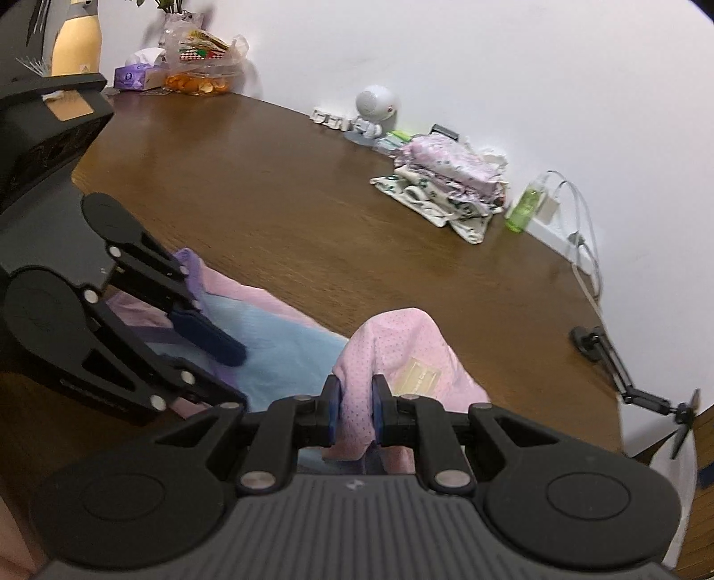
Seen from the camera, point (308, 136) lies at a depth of 23.3 in.
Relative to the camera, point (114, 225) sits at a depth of 6.0 in.
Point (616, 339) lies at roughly 24.5 in from the camera.
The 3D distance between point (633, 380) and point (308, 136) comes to 38.9 in.
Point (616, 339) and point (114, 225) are 35.7 in apart.
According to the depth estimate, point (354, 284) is 12.4 in from the camera.
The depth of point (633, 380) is 25.3 in.
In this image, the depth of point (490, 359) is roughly 11.7 in.
